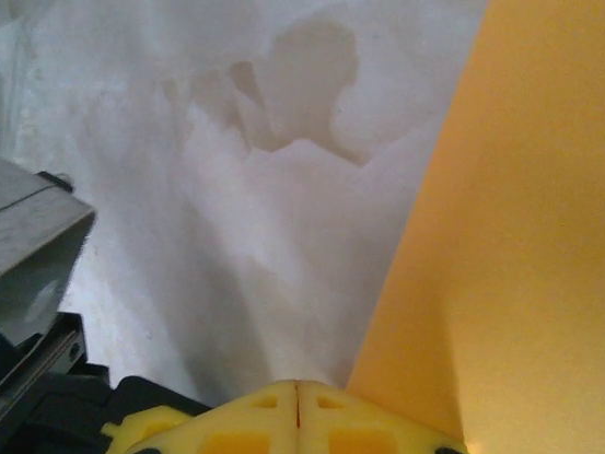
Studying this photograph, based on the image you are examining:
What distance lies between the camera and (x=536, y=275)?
63mm

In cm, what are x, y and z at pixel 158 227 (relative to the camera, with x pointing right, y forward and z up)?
(-5.2, 15.3, 0.0)

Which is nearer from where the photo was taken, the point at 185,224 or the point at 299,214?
the point at 299,214

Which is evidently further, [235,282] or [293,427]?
[235,282]

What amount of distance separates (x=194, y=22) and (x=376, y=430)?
10.7 cm

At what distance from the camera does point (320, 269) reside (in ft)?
0.32

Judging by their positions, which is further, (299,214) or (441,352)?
(299,214)

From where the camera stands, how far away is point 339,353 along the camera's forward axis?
97mm

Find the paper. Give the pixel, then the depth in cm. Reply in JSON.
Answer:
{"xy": [523, 248], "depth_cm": 6.3}

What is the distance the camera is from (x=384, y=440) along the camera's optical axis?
6.9 centimetres

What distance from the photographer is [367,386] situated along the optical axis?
0.09 meters

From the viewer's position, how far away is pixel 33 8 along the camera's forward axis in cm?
21.2

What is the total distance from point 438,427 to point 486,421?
11 millimetres

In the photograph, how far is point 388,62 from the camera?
0.247ft

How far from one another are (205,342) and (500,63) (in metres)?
0.12

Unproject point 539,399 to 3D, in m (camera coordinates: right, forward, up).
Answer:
(0.037, 0.066, -0.027)

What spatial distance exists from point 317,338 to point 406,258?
3.5 cm

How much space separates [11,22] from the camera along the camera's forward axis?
24.4cm
